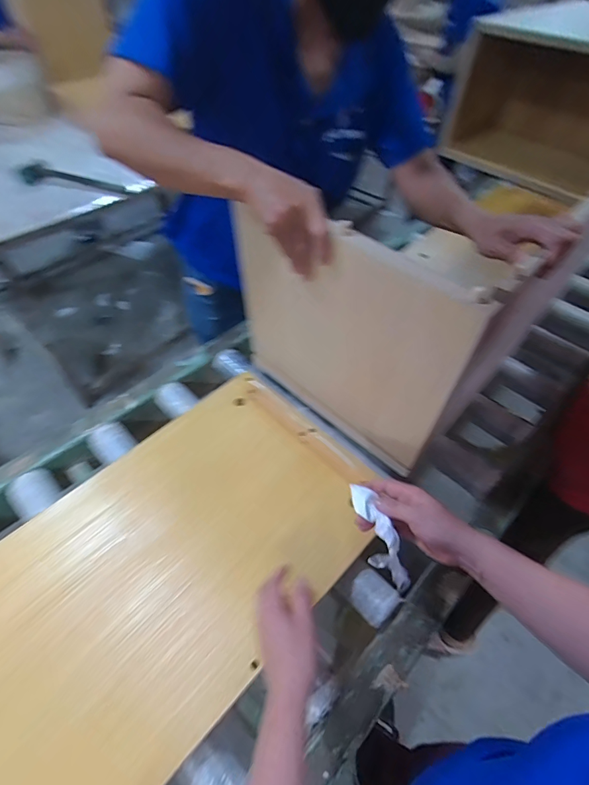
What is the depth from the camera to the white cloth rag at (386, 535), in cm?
50.5
